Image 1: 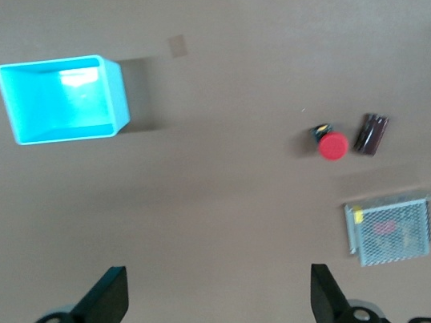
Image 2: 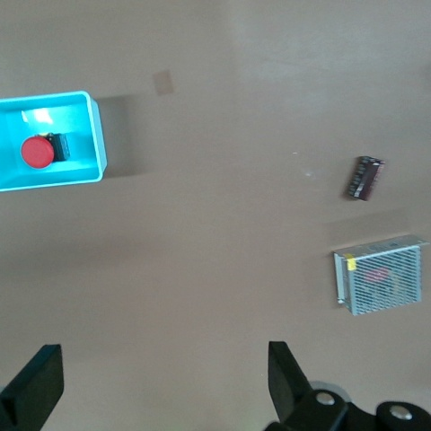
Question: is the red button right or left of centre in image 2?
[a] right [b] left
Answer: [b] left

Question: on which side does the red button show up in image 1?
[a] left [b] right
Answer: [b] right

